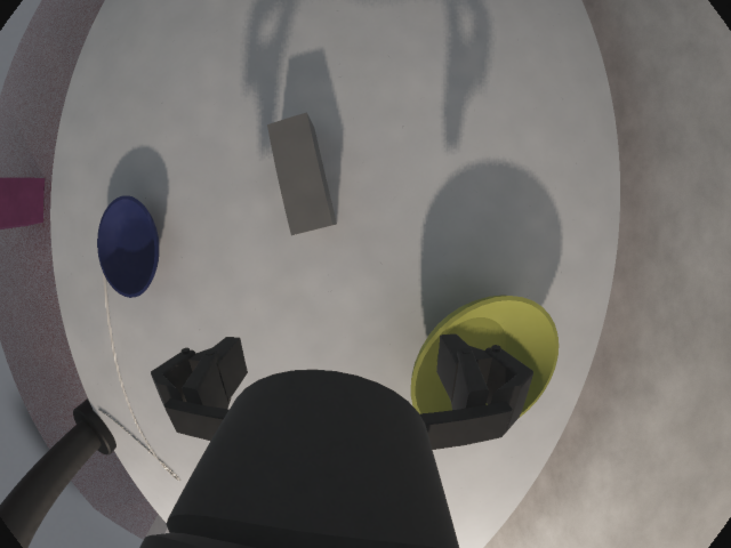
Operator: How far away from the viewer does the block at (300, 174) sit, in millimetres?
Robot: 147
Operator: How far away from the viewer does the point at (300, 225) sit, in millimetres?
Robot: 153
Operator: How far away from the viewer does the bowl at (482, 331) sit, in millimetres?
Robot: 196
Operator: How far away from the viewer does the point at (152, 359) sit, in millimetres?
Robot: 202
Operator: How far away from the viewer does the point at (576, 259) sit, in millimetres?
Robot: 191
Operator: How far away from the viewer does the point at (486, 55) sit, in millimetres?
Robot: 156
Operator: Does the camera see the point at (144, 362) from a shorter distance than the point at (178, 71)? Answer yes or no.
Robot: no
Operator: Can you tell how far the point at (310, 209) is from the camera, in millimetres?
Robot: 151
